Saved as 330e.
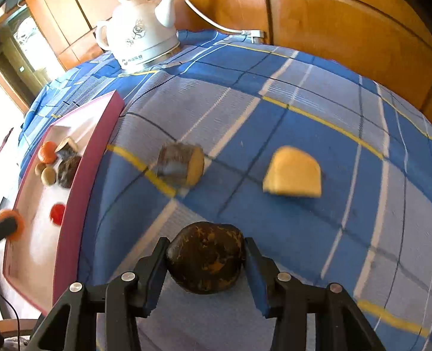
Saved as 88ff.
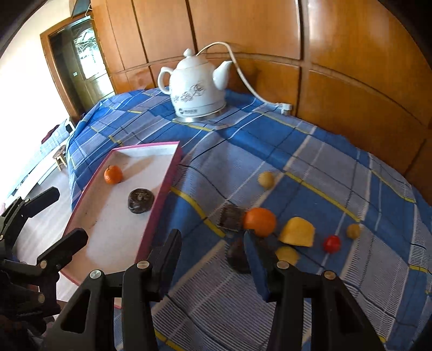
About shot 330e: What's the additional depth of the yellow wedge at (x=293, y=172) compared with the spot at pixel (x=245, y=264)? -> 2.2 cm
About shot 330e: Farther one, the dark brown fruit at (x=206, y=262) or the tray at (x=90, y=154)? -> the tray
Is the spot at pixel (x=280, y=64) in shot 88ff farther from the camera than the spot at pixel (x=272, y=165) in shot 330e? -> yes
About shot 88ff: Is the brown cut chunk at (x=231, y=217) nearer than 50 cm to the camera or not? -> yes
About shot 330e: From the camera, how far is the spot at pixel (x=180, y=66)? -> 27.6 cm
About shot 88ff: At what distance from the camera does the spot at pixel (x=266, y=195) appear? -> 25.2 cm
